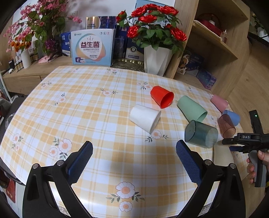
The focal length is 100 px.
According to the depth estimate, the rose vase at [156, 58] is 18 in from the camera.
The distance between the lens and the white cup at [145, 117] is 10 in.
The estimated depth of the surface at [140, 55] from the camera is 27 in.
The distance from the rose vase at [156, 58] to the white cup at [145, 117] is 15 in.
